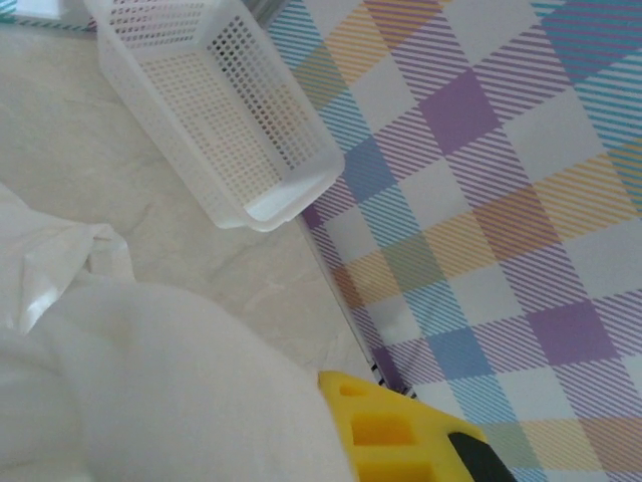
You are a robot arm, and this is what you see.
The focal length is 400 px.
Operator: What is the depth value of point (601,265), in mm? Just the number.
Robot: 502
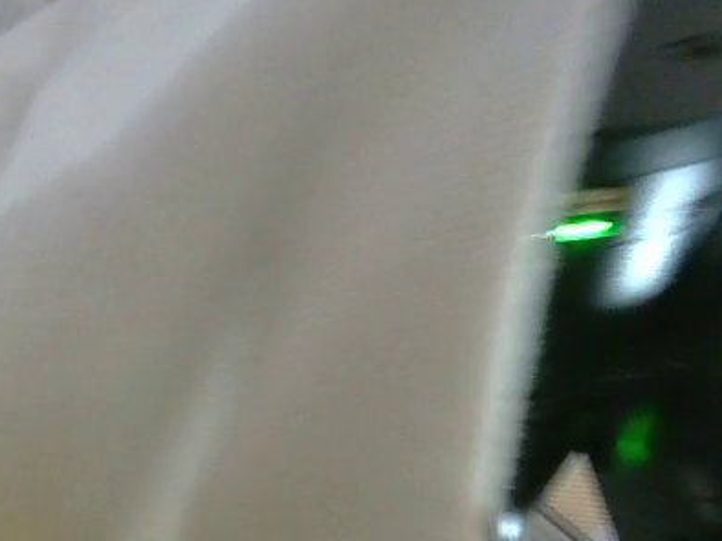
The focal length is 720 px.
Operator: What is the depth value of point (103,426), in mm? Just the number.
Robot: 84
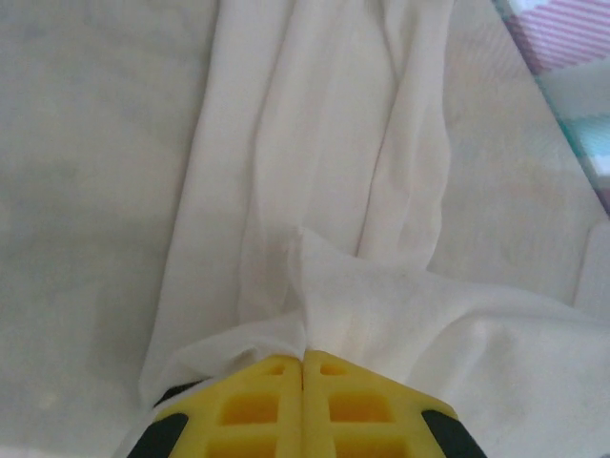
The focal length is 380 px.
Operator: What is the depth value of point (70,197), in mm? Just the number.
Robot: 181
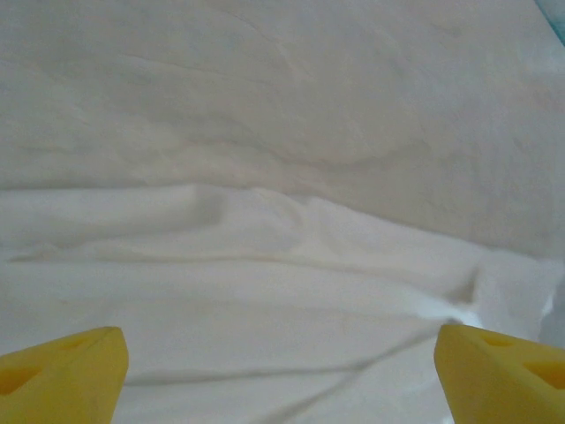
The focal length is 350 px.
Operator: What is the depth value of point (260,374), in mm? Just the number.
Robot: 256
